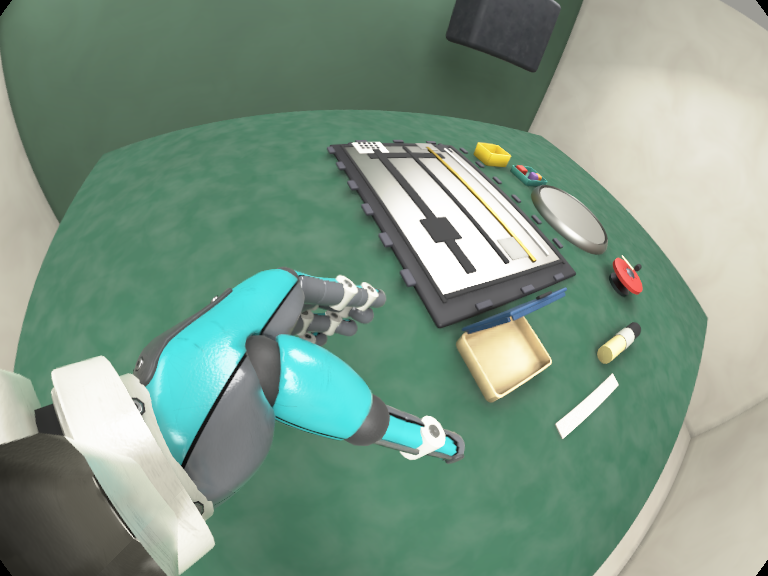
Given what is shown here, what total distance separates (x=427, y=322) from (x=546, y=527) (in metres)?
0.28

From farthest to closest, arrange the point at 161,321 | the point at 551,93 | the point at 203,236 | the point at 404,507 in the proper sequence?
the point at 551,93 → the point at 203,236 → the point at 161,321 → the point at 404,507

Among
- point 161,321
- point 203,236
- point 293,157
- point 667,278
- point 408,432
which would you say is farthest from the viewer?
point 667,278

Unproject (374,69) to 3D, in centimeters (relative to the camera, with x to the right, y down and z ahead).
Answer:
(-5.2, -119.5, 123.1)

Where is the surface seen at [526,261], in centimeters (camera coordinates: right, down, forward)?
(22.4, -4.2, 40.7)

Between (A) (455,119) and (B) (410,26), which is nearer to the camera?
(A) (455,119)

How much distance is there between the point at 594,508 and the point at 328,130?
838 millimetres

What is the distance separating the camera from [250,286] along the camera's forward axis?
69 millimetres

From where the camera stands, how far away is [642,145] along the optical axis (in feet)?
3.80

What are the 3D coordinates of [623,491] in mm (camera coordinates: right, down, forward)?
(315, 268, 206)

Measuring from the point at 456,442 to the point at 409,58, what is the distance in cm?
177.5

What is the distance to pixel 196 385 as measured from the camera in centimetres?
3.9

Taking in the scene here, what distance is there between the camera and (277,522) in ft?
0.55

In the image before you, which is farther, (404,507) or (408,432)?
(404,507)

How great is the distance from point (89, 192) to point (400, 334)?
69.4cm

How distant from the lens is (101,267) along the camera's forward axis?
0.26 m

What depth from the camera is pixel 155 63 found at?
693 mm

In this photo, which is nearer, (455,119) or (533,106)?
(455,119)

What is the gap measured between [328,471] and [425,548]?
0.11 metres

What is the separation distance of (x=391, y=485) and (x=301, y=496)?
7.8cm

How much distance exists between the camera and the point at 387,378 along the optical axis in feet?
0.88

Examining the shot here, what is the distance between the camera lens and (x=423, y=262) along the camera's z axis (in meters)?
0.36

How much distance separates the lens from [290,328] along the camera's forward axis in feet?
0.23
